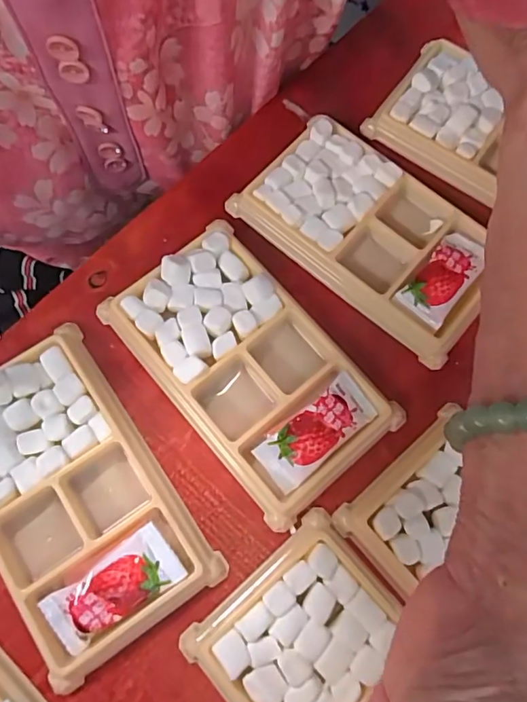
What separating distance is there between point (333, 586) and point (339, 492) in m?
0.040

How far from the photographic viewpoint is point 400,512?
8.61 inches

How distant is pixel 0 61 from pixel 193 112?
0.319 feet

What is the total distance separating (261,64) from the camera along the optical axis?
10.60 inches

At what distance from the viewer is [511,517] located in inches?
5.76

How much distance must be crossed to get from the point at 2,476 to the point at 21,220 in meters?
0.150

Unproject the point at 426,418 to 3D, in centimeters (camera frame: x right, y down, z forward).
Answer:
(7.8, 3.2, 24.6)

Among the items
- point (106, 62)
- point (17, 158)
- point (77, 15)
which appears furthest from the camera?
point (17, 158)

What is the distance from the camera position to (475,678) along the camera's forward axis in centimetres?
12.3

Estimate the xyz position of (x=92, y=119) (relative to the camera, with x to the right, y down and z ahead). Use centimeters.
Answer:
(-8.5, -11.5, 25.5)

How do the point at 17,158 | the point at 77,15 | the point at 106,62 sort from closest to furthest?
the point at 77,15, the point at 106,62, the point at 17,158

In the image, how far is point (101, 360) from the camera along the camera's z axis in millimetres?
251

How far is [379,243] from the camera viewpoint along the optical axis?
0.885 ft

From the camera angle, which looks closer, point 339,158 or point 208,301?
point 208,301

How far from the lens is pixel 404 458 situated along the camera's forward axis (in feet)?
0.775

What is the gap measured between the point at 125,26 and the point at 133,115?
0.047 meters

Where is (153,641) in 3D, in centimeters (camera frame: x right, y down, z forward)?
(-4.6, 12.2, 21.5)

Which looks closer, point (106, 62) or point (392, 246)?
point (106, 62)

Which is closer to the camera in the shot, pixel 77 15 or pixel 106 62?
pixel 77 15

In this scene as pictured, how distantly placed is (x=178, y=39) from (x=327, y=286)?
137 millimetres

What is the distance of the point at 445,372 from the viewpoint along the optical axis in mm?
252

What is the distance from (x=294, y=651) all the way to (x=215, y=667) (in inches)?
1.25

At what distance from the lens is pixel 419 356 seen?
0.831ft
